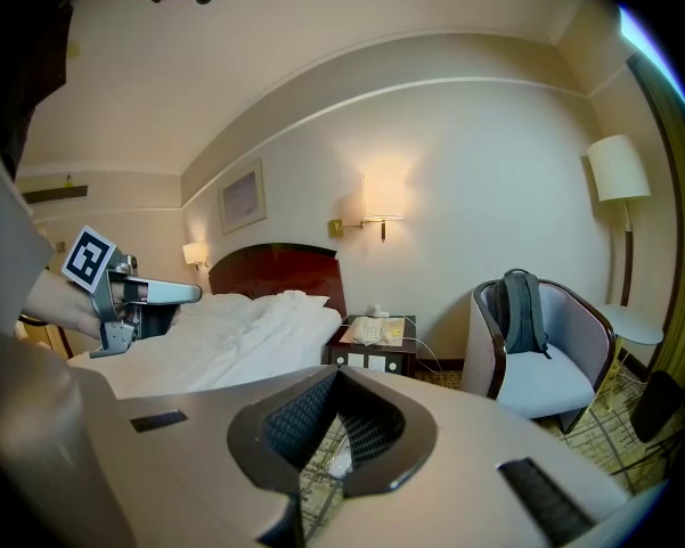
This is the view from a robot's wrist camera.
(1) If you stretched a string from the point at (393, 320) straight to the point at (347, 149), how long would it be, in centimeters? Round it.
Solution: 128 cm
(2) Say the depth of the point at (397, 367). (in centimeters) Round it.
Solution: 79 cm
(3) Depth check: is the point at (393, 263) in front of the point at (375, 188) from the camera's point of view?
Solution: no
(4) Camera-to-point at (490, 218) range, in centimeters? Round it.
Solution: 88 cm
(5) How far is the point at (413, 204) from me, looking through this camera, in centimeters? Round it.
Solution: 105 cm
